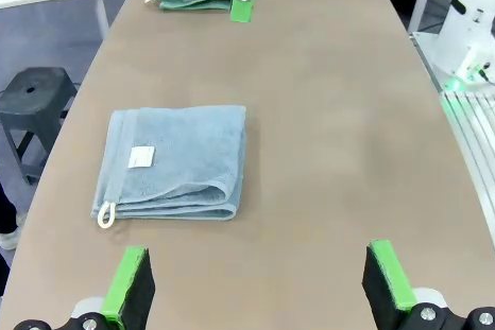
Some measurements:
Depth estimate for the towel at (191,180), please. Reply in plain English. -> Roughly 46.8 cm.
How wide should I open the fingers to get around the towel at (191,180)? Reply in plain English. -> Somewhere near 19.0 cm.
